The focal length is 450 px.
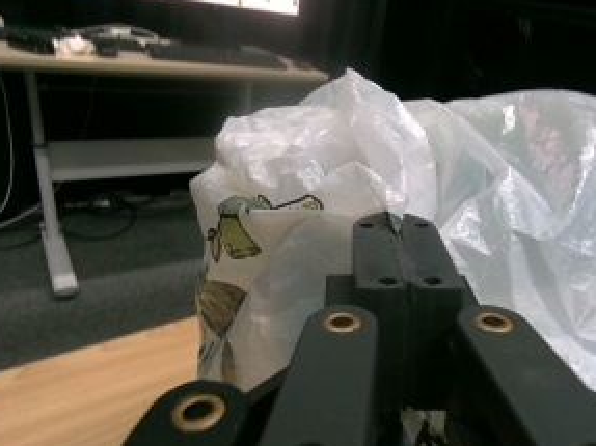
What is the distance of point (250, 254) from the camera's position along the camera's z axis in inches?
5.24

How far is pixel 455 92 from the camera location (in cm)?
141.6

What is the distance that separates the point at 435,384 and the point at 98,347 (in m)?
0.485

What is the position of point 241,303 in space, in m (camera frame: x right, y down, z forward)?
(-0.016, 0.023, 0.132)

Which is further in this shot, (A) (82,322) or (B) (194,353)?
(A) (82,322)

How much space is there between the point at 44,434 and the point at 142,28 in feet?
5.599

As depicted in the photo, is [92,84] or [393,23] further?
[92,84]

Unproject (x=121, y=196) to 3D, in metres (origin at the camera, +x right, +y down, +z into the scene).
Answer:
(-0.779, -0.120, 2.105)

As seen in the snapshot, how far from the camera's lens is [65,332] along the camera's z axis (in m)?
1.365

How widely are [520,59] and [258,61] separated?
33.03 inches

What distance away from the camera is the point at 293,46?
177.6 centimetres

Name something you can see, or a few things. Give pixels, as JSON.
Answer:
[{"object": "bag", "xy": [570, 204]}]

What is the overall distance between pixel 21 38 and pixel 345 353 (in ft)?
4.922

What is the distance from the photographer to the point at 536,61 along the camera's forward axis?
3.806 feet

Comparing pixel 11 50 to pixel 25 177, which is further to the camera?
pixel 25 177

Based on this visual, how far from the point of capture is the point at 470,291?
85 millimetres

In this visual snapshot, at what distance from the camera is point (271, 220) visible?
129 mm

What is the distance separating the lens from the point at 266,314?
0.126m
